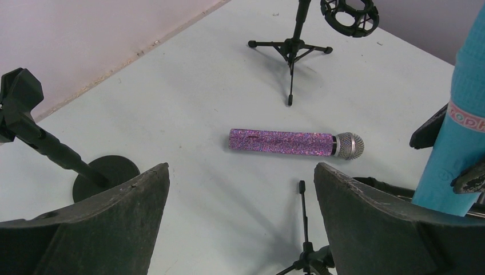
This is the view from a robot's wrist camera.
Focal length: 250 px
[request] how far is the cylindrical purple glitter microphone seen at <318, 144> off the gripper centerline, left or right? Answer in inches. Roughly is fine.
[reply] right by 5 inches
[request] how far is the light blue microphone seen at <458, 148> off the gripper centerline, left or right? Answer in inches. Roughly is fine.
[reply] right by 5 inches
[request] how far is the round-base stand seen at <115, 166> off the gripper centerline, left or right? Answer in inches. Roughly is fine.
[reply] left by 9 inches
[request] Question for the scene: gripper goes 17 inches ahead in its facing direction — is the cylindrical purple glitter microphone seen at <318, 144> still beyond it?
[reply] no
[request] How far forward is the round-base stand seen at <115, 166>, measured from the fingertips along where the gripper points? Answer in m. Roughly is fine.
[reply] 0.16 metres
